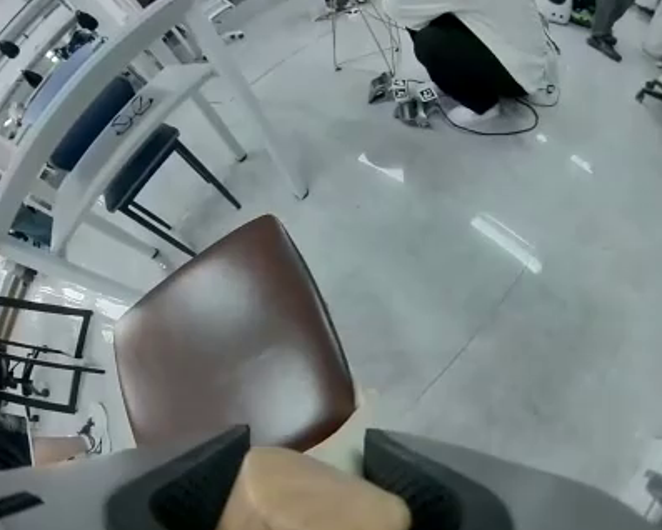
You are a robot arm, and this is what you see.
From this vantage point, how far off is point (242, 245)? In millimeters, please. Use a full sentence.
Relative to the camera, point (242, 245) sits at a depth of 372 millimeters.
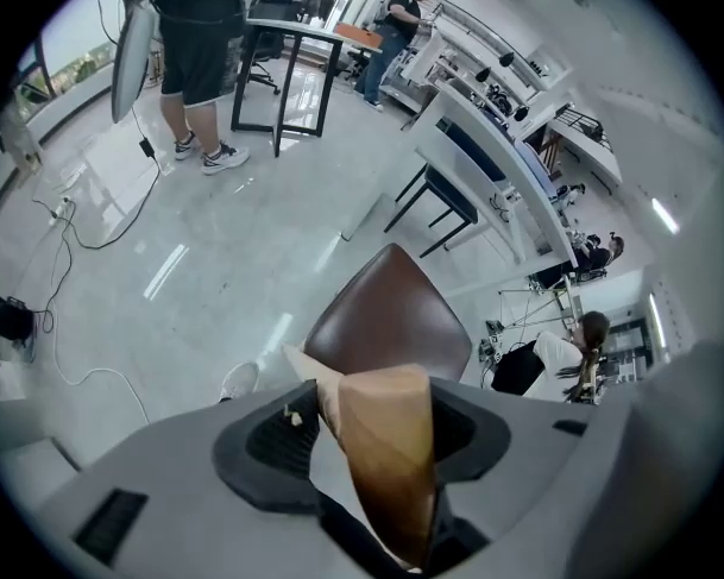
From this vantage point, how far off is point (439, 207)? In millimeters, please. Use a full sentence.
Relative to the camera, point (439, 207) sits at a depth of 1465 millimeters.
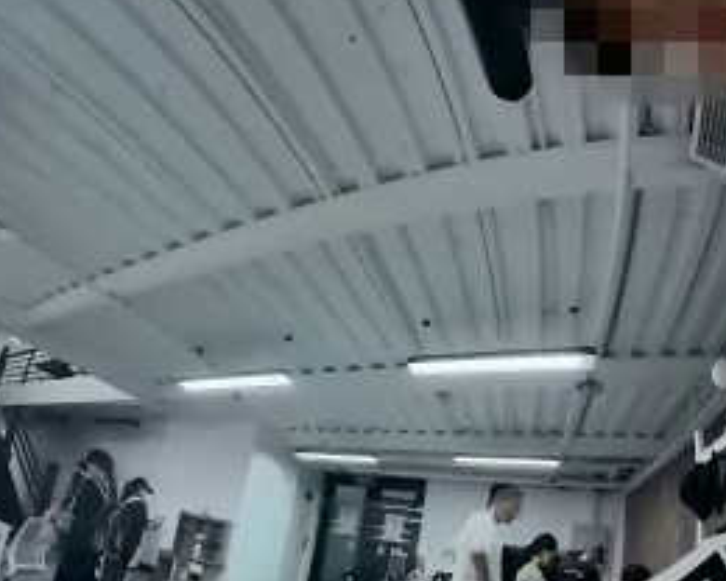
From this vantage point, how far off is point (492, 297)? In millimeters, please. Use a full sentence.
Relative to the camera, point (492, 297) sits at a depth of 2959 millimeters.
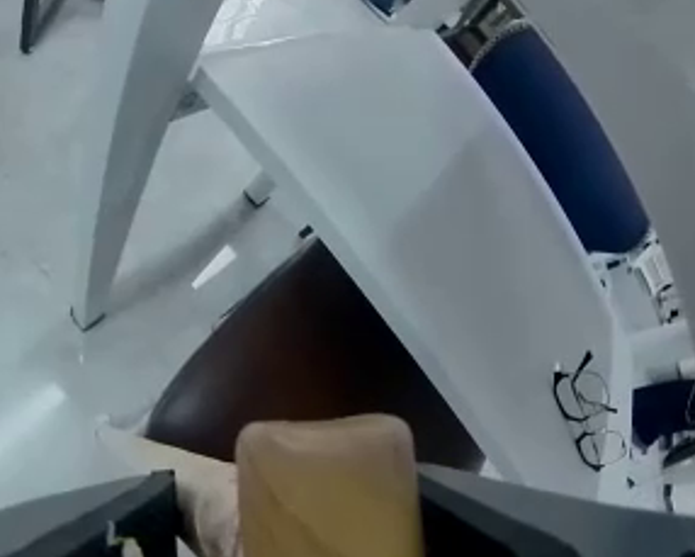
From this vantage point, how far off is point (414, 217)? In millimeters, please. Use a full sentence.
Relative to the camera, point (414, 217) sits at a depth of 264 millimeters.
